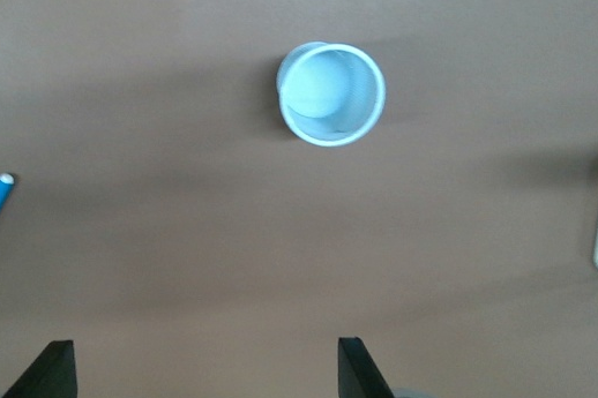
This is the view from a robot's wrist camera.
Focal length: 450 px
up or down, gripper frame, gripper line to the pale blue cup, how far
A correction of 13.0 cm up.
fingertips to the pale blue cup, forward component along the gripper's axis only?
32.6 cm forward.
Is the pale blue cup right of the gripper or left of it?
That's right.
